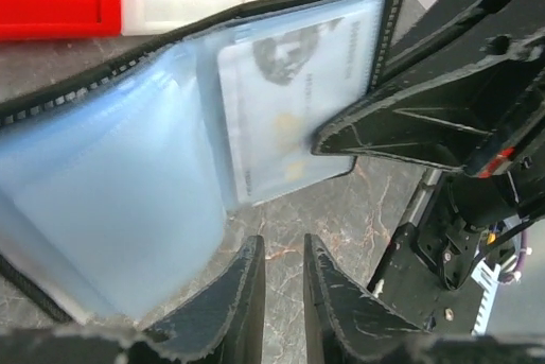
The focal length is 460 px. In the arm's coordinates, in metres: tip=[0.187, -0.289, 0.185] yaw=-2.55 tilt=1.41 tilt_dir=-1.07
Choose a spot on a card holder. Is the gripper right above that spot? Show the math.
Card holder: pixel (77, 178)
Spot straight below the gripper: (144, 336)
Error right in the image: about -0.064 m
Error up in the image: about 0.009 m
Image right, in the arm's axes = (cos(yaw), sin(yaw)) = (cos(-2.55), sin(-2.55)) = (-0.830, -0.558)
Image up, in the arm's axes = (-sin(yaw), cos(yaw)) = (0.558, -0.830)
Move = error right * image right + error up * image up = -0.064 * (-0.830, -0.558) + 0.009 * (0.558, -0.830) = (0.058, 0.028) m
Target = tip + move = (0.187, -0.289) + (0.058, 0.028) = (0.245, -0.261) m
Distance to move = sqrt(0.058^2 + 0.028^2) = 0.064 m
Lined up (within 0.02 m)? 0.064 >= 0.02, so no
